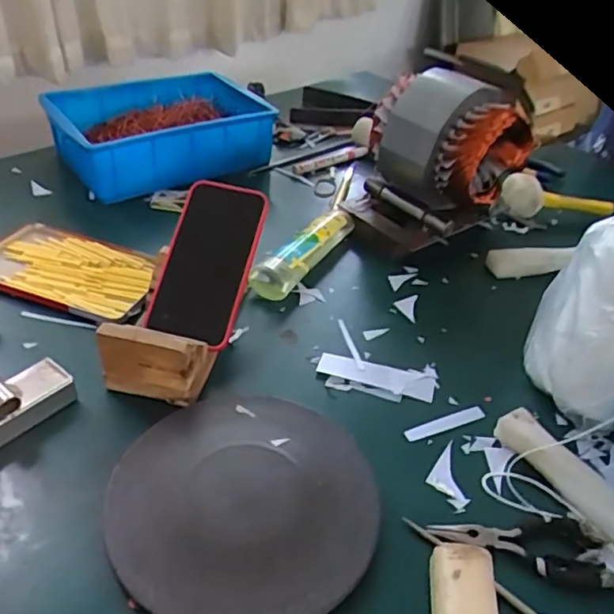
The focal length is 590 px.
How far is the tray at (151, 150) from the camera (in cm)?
86.1
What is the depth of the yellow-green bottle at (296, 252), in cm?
70.2
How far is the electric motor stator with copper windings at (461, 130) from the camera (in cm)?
74.9
